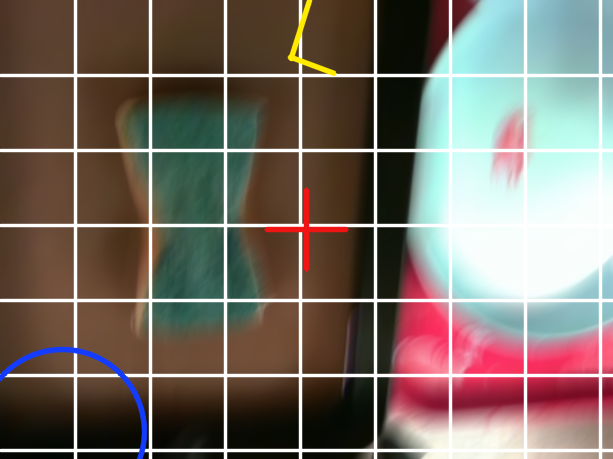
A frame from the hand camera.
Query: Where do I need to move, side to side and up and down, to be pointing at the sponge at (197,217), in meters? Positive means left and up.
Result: (0.037, 0.007)
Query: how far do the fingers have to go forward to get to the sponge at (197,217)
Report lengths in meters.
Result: 0.115
